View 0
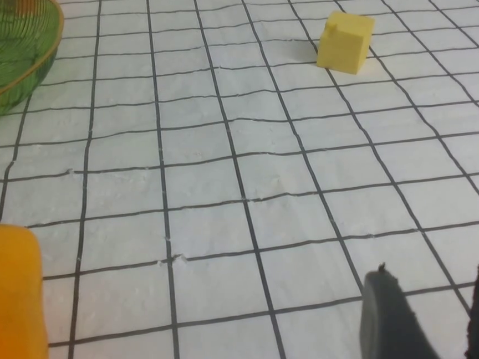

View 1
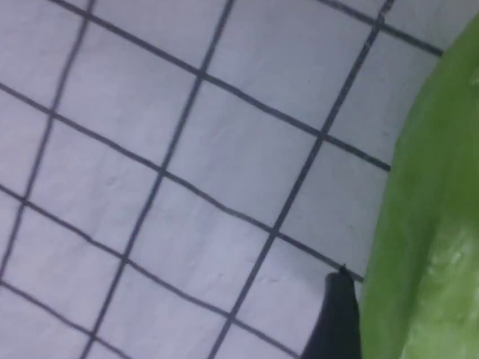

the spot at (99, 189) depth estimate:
224mm
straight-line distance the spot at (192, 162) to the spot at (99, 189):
45mm
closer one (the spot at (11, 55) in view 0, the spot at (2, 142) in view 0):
The spot at (2, 142) in view 0
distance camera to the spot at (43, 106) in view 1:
225mm
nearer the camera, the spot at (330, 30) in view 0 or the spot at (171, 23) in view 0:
The spot at (330, 30) in view 0
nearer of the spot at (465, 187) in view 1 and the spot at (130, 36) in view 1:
The spot at (465, 187) in view 1
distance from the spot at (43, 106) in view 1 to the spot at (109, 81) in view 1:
34mm
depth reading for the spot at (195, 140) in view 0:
366mm
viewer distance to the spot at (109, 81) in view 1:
213mm
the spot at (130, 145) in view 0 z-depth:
359mm
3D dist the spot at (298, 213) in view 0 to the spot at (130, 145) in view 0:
131mm
